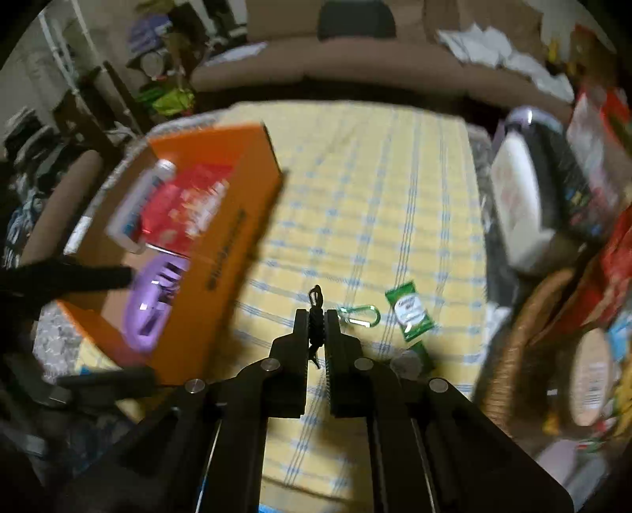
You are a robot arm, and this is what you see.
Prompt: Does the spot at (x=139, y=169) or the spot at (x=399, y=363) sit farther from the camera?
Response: The spot at (x=139, y=169).

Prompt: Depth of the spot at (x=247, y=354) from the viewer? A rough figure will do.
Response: 235 mm.

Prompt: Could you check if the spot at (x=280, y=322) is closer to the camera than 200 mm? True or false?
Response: False.

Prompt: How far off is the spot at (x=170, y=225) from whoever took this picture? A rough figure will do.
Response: 286 mm.

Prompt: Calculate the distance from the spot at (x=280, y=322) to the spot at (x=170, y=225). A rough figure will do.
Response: 197 mm.

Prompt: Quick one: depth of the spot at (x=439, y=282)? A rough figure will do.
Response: 236 mm.

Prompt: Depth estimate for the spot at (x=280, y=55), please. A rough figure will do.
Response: 751 mm.

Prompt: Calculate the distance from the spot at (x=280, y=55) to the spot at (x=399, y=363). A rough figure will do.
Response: 1128 mm.

